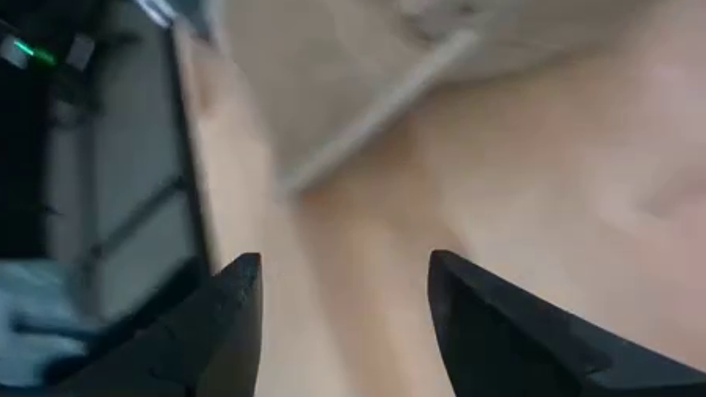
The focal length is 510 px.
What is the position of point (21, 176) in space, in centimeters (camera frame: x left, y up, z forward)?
(172.2, 11.3, 250.0)

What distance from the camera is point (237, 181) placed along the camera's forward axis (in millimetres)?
301

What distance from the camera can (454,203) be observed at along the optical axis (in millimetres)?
211

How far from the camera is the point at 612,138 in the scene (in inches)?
7.10

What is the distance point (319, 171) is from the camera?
0.786 ft

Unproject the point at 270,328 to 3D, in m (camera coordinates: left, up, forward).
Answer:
(0.042, -0.066, 0.257)

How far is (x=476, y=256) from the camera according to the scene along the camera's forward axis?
0.657 feet

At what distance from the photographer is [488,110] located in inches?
8.31

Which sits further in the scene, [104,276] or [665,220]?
[104,276]

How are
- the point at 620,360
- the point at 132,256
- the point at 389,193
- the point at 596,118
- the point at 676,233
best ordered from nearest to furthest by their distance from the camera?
1. the point at 620,360
2. the point at 676,233
3. the point at 596,118
4. the point at 389,193
5. the point at 132,256

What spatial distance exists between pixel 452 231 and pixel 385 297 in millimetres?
41

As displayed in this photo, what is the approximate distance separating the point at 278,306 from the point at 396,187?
87 millimetres

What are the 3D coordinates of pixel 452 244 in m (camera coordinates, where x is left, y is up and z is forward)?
(-0.039, -0.018, 0.207)

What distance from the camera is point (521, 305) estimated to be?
8.1 centimetres

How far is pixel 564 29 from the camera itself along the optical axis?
0.170 meters

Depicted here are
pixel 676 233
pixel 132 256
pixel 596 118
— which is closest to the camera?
pixel 676 233

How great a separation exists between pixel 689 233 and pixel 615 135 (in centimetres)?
3.9

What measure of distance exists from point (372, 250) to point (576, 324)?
156 millimetres

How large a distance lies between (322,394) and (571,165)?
0.461 feet

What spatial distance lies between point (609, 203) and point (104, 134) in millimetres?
2665

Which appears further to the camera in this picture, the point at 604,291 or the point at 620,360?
the point at 604,291

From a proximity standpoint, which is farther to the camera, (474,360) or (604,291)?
(604,291)

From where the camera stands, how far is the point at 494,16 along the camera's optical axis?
0.509 ft
